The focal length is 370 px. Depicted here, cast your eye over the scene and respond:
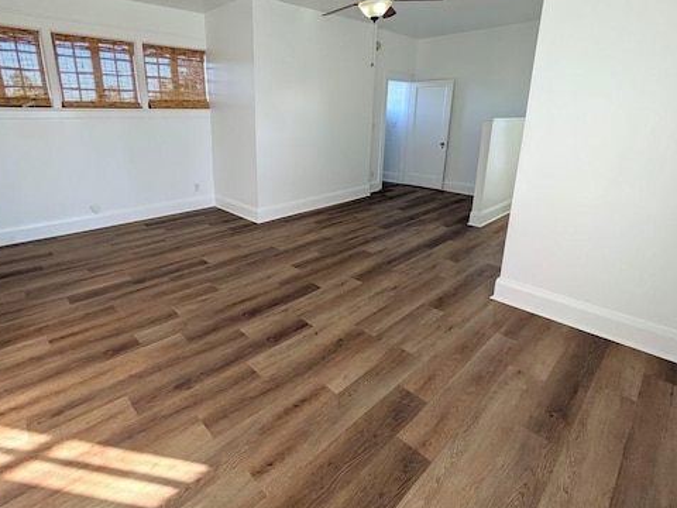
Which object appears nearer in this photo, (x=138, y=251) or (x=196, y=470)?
(x=196, y=470)

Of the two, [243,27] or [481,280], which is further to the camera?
[243,27]

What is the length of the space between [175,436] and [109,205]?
3817mm

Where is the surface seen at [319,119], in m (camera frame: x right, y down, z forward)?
(-0.30, -1.96, 5.29)

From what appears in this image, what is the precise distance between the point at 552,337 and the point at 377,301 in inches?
47.2

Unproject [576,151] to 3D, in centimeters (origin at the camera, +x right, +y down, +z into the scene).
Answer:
(157, -69, 267)

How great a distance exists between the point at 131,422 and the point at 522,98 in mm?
6735

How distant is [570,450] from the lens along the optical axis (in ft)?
6.14

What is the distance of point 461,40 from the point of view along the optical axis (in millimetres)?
6418

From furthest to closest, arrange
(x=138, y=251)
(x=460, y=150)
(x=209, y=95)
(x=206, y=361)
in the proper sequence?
(x=460, y=150) > (x=209, y=95) > (x=138, y=251) > (x=206, y=361)

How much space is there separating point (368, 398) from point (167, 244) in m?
3.03

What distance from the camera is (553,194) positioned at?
9.26 feet

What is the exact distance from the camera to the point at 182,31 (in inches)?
180

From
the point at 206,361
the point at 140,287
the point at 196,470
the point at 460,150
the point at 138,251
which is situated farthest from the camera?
the point at 460,150

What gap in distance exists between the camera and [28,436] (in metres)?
1.63

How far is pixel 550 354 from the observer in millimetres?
2568

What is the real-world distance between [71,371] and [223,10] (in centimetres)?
447

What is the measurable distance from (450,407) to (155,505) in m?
1.45

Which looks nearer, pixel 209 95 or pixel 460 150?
pixel 209 95

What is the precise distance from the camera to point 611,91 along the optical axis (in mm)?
2467

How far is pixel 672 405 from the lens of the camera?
7.30 feet

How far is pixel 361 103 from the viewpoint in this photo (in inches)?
230

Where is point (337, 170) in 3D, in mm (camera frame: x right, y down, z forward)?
(-46, -1340, 5849)
